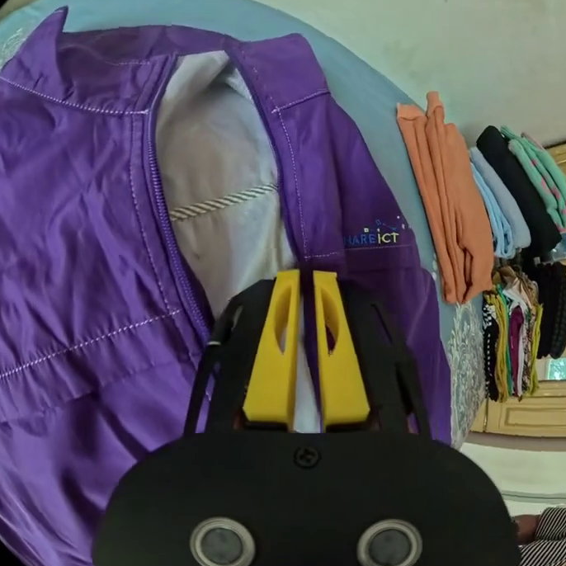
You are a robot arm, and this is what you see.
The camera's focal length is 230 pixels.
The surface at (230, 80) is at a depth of 156 mm.
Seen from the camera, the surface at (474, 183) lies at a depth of 406 mm.
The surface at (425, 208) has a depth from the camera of 353 mm.
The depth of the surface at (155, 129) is 113 mm.
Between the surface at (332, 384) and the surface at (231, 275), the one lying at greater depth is the surface at (231, 275).
